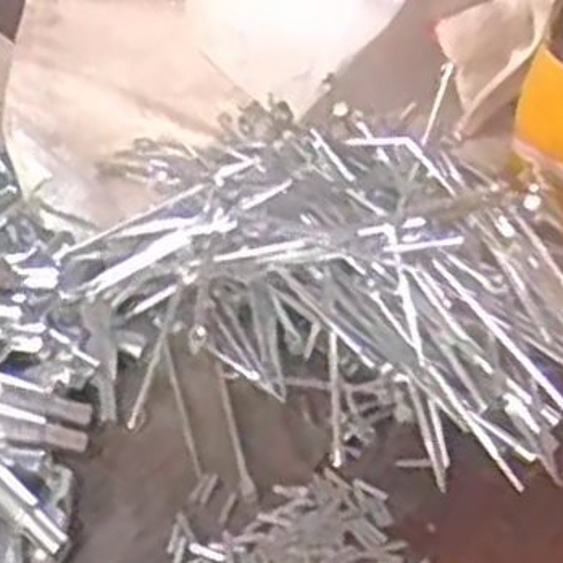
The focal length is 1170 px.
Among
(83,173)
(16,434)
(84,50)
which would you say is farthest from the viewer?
(84,50)

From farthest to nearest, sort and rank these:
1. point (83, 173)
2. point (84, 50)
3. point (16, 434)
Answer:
point (84, 50), point (83, 173), point (16, 434)

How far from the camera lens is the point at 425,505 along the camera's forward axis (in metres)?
0.403

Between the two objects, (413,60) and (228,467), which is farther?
(413,60)

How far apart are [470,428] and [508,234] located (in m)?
0.085

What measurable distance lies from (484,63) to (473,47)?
0.010m

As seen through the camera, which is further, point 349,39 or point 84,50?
point 84,50

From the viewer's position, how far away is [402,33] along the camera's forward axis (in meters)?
0.558

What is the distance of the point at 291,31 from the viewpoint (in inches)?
23.13

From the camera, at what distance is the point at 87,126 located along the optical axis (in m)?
0.578

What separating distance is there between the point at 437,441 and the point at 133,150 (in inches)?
8.81

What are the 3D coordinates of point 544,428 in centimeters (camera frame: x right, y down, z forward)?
(9.2, 5.1, 42.0)

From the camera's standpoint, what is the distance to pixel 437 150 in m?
0.462

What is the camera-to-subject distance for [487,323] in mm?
438

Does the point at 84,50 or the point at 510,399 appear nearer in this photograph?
the point at 510,399

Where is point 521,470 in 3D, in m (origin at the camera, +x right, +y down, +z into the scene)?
(0.082, 0.064, 0.412)

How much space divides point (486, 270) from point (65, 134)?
229 mm

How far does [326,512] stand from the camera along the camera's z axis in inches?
15.68

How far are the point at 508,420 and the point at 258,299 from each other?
0.341 ft

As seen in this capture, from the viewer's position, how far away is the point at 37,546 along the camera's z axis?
1.214 ft

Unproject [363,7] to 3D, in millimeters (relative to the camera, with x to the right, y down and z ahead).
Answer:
(38, -127, 535)

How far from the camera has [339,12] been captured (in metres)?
0.550

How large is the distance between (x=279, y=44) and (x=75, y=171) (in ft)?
0.428
